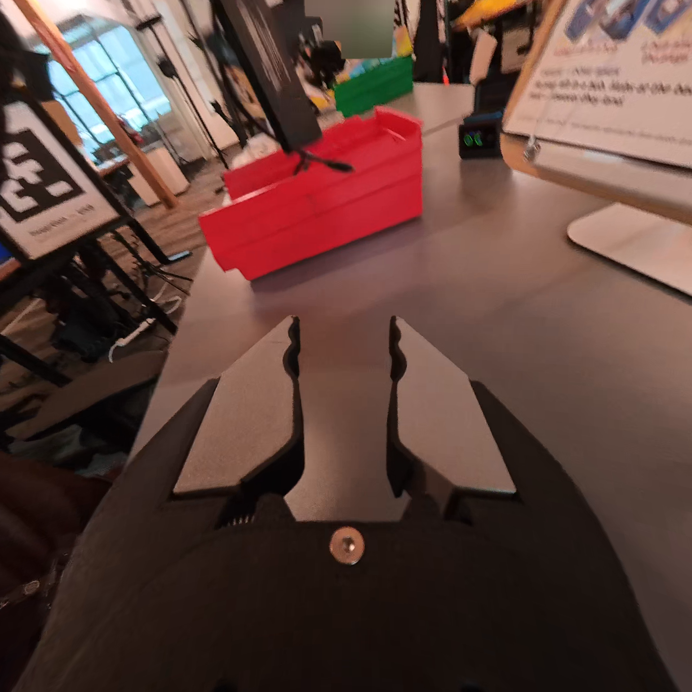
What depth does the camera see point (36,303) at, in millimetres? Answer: 3413 millimeters
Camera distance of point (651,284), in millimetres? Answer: 217 millimeters
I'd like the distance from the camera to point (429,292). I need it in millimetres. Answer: 288 millimeters
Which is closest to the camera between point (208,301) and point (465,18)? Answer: point (208,301)
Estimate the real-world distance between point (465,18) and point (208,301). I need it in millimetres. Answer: 4733 millimeters
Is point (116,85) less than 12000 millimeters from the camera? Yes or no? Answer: yes
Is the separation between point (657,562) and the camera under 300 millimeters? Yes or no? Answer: yes
